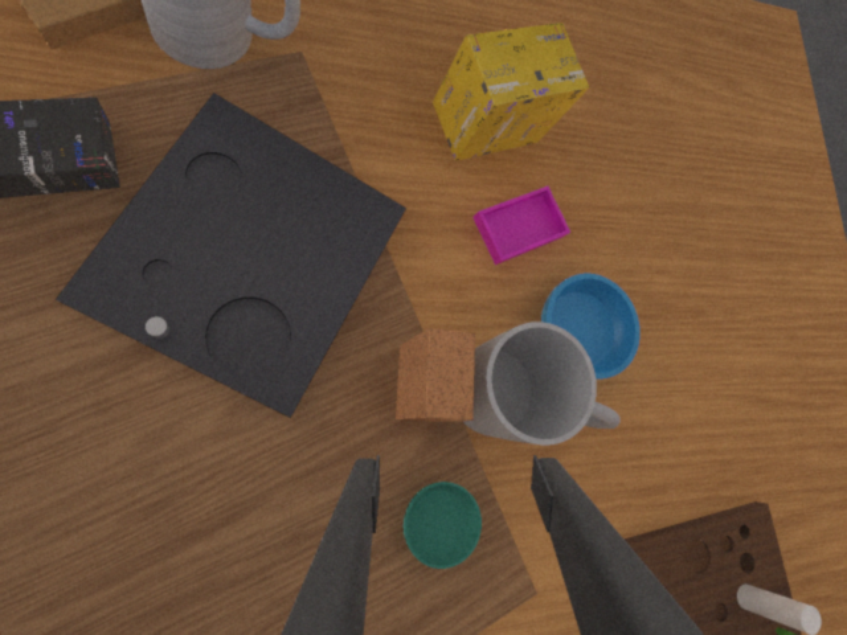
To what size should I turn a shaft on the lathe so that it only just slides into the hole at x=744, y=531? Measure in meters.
0.011

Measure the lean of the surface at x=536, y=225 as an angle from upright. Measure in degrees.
90

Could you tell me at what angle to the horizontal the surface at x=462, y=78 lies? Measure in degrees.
90

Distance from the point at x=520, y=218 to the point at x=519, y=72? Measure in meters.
0.114

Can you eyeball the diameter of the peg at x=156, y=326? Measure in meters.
0.012

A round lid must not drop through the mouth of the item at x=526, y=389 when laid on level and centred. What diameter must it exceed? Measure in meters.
0.070

